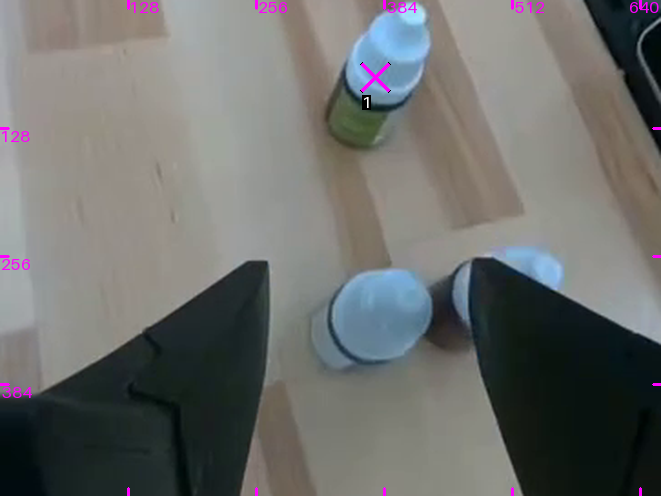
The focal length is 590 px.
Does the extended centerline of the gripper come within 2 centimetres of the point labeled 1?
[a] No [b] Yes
a
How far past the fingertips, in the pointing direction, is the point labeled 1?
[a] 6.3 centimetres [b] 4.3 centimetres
b
